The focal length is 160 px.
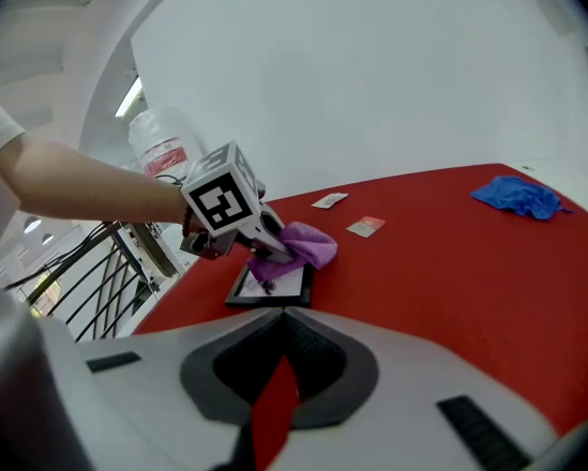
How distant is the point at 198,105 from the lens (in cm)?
54.9

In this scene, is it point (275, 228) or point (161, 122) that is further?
point (161, 122)

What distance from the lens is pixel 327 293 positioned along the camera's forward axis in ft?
0.797

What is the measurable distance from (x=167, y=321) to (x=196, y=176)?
0.322 meters

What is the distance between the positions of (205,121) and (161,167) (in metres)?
0.326

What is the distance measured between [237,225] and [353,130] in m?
0.581

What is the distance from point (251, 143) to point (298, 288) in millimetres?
635

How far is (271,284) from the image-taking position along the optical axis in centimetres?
27.8

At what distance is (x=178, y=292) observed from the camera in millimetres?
342

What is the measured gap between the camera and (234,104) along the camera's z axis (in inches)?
20.99

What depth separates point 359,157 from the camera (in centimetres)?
56.5

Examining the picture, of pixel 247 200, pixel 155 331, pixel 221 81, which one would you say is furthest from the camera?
pixel 221 81

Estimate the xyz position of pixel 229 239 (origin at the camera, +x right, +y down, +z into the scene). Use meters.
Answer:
(-0.078, 0.005, 0.188)

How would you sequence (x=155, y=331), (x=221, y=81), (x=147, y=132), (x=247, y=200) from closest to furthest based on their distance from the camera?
(x=247, y=200), (x=155, y=331), (x=147, y=132), (x=221, y=81)

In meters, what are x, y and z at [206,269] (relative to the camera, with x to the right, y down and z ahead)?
(-0.242, 0.096, 0.406)

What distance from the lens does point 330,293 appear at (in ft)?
0.789

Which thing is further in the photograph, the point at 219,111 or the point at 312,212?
the point at 219,111

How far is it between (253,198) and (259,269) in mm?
156

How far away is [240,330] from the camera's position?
2.79 inches

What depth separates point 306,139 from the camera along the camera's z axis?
57.0cm

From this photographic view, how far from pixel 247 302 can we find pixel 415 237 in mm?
330

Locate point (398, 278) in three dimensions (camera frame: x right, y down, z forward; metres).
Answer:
(0.158, 0.066, 0.221)

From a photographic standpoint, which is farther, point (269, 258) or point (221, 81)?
point (221, 81)
